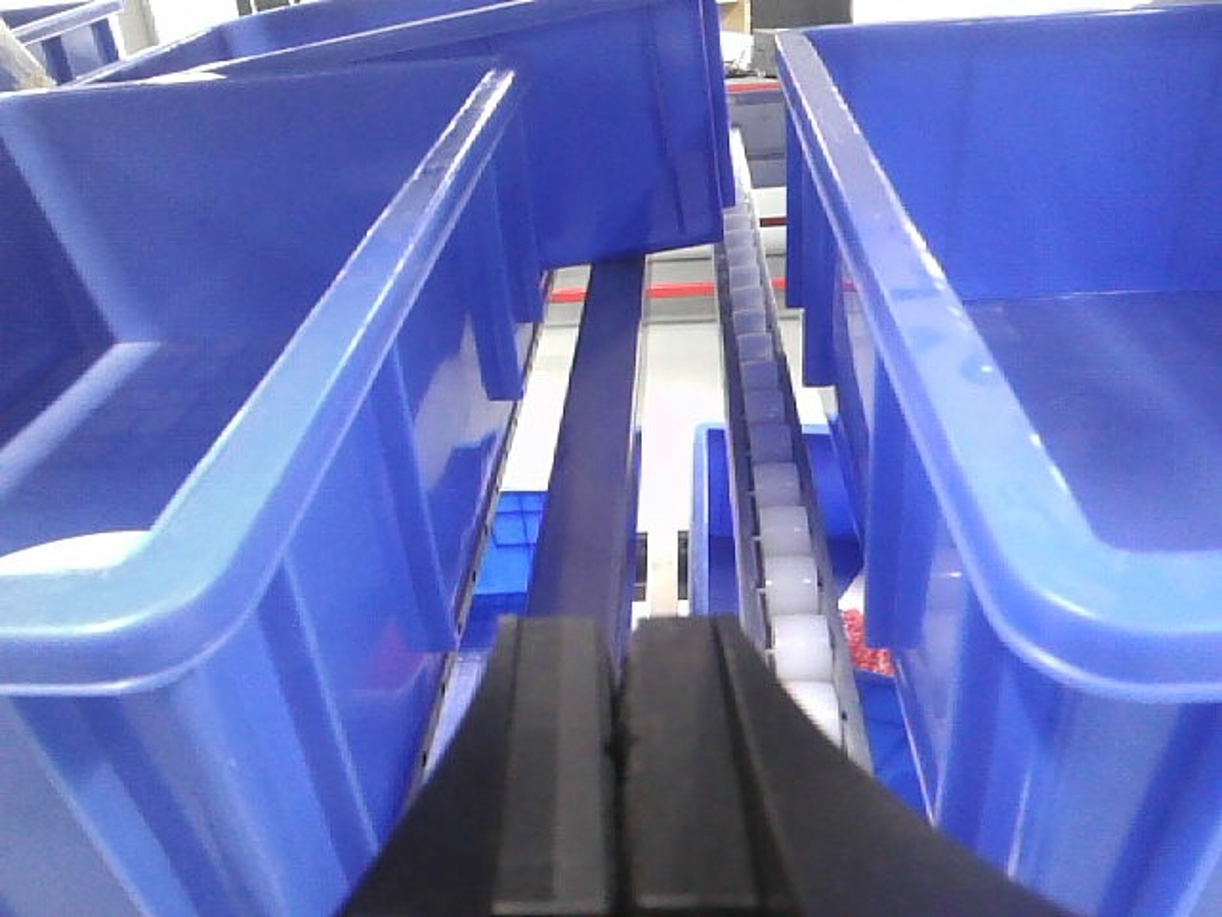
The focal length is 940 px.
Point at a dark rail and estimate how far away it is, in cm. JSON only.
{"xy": [592, 438], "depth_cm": 47.7}
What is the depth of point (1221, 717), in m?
0.158
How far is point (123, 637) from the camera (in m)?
0.149
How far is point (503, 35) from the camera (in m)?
0.554
